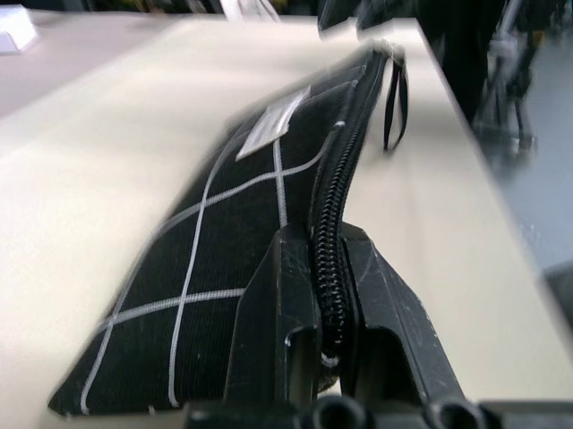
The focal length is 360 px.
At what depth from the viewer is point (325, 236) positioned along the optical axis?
7.5 centimetres

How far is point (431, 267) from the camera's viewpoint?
171 mm

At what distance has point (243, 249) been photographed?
4.24 inches

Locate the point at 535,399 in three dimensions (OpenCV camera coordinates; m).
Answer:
(0.089, 0.066, 0.124)

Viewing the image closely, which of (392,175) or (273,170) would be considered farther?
(392,175)

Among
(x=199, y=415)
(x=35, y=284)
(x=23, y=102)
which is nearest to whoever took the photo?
(x=199, y=415)

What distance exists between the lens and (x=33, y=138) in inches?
10.85

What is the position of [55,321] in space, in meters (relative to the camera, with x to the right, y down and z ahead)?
(-0.097, 0.045, 0.146)

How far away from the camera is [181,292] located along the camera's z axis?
4.62 inches

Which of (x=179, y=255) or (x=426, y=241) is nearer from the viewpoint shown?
(x=179, y=255)

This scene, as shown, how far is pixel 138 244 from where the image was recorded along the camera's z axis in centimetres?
18.2

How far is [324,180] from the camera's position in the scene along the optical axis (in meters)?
0.082

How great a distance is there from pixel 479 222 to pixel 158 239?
170 mm

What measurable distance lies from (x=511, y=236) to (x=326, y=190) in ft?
0.513

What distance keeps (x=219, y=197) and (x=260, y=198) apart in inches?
0.83

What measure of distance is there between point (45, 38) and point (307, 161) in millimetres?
605

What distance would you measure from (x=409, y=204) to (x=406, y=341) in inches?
6.41

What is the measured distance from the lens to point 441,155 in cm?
25.0

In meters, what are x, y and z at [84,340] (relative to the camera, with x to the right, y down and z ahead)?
(-0.080, 0.050, 0.138)

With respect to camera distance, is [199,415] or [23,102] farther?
[23,102]

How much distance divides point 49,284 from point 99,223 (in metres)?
0.042

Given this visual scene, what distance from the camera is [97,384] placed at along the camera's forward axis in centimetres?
11.6

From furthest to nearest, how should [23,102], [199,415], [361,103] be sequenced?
[23,102] > [361,103] > [199,415]
